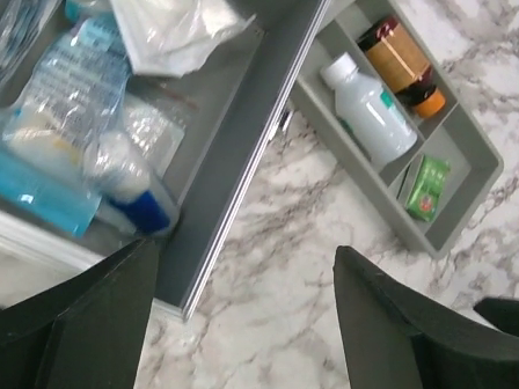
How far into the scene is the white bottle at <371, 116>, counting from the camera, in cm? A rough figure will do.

39 centimeters

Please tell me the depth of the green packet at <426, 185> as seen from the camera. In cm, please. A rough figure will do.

43 centimeters

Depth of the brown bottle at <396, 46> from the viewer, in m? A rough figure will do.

0.40 meters

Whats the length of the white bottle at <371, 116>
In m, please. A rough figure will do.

0.10 meters

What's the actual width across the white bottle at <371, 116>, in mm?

46 millimeters

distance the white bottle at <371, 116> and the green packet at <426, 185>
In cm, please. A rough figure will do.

10 centimeters

